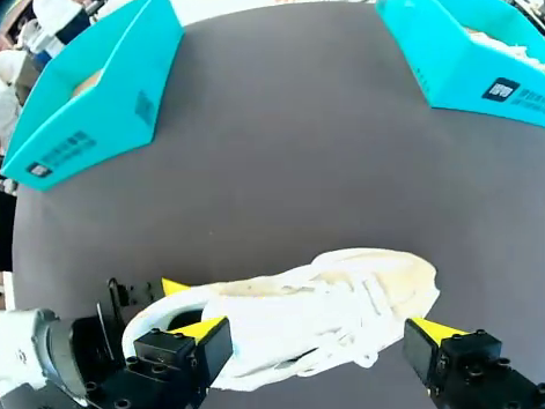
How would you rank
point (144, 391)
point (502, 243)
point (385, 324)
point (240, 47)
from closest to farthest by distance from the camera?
1. point (144, 391)
2. point (385, 324)
3. point (502, 243)
4. point (240, 47)

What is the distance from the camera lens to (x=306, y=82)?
0.317 m

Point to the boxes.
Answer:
(93,99)

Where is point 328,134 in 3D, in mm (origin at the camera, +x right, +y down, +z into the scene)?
(66, -88, 289)

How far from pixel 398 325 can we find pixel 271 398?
175 millimetres

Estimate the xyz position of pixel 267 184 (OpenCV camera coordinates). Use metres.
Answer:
(-0.006, -0.023, 0.281)

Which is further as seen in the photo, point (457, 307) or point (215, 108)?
point (215, 108)

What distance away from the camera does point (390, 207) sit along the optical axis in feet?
0.831

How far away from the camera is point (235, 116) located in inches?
12.43

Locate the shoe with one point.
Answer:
(302, 312)

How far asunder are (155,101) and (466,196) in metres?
0.472

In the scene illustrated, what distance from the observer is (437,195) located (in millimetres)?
248

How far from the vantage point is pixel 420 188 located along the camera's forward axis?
0.833 ft

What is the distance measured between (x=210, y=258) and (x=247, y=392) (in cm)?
16.4

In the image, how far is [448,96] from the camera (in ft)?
0.825

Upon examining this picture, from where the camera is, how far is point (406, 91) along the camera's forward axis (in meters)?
0.295

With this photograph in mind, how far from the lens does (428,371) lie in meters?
0.063

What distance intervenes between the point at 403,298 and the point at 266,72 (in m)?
0.346

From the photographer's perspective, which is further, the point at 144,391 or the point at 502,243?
the point at 502,243
